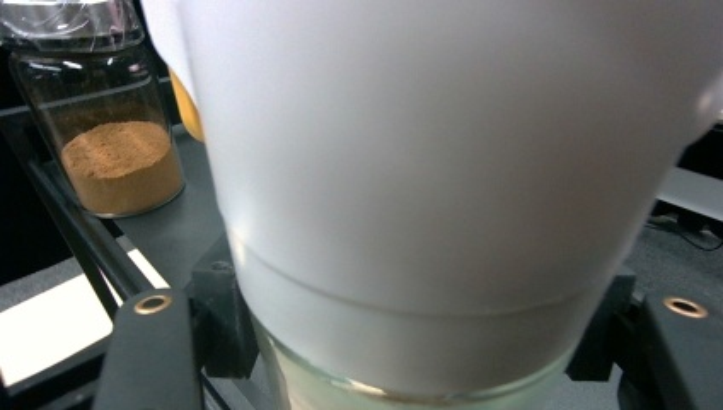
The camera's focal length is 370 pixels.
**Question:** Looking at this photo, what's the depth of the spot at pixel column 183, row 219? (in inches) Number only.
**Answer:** 8.2

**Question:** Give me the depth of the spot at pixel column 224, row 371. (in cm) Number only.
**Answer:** 7.9

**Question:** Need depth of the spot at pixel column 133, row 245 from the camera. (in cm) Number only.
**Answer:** 19.0

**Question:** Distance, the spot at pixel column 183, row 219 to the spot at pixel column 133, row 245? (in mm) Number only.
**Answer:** 28

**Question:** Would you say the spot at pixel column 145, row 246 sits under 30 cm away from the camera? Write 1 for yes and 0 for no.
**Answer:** 1

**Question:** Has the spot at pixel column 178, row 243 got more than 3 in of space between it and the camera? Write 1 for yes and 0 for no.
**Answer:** 1

